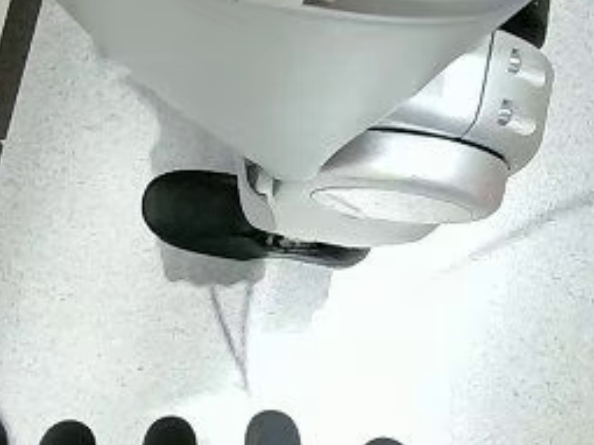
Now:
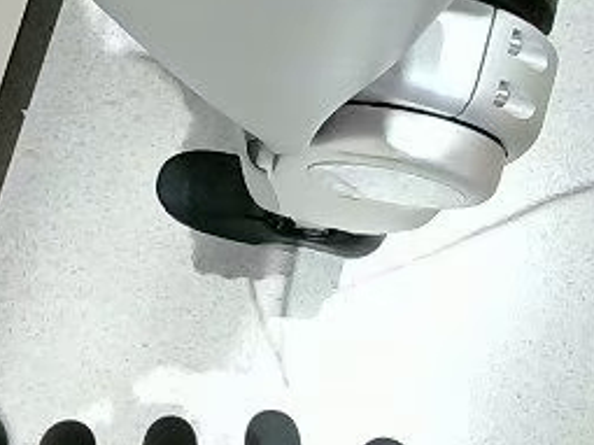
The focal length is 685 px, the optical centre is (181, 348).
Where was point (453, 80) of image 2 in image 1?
[456, 102]
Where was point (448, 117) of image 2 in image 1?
[453, 138]
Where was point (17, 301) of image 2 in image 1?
[7, 332]
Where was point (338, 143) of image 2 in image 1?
[346, 169]
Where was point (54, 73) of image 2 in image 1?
[30, 101]
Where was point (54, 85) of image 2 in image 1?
[31, 112]
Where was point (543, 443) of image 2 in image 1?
[543, 439]
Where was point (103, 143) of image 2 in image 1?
[85, 168]
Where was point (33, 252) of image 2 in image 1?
[20, 282]
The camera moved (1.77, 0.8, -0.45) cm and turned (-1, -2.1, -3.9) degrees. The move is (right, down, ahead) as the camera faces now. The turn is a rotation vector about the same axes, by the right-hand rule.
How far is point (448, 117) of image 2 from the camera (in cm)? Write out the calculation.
Match in image 1: (453, 138)
Lens distortion: small
With the camera's turn undone = (453, 138) rotated by (1, 2.1, 3.9) degrees = (499, 142)
Disparity in x = 499 - 448 = 51 px
Pixels from centre = 499 - 181 = 318 px
Depth = (focal length * move right - pixels from centre * move ahead) / disparity = (685 * 1.77 - 318 * (-0.45)) / 51 = (1212.45 - (-143.1)) / 51 = 1355.55 / 51 = 26.6 cm
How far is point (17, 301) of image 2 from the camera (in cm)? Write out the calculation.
Match in image 1: (7, 332)
Lens distortion: small
With the camera's turn undone = (7, 332) rotated by (1, 2.1, 3.9) degrees = (35, 309)
Disparity in x = 35 - 17 = 18 px
Pixels from centre = 35 - 181 = -146 px
Depth = (focal length * move right - pixels from centre * move ahead) / disparity = (685 * 1.77 - (-146) * (-0.45)) / 18 = (1212.45 - 65.7) / 18 = 1146.75 / 18 = 63.7 cm
